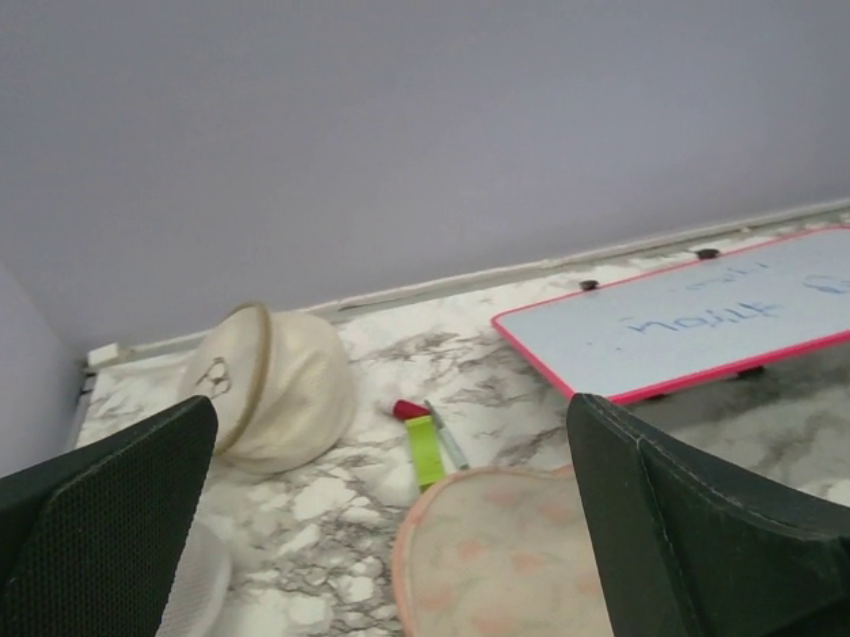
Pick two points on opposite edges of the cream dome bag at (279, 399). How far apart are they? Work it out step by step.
Physical size ≈ 17.2 cm
Opposite edges: (227, 317), (316, 457)
Apparent size = sqrt((316 - 227)^2 + (457 - 317)^2) = 166 px
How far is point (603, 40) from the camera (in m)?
0.595
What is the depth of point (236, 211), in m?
0.657
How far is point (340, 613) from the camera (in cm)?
46.7
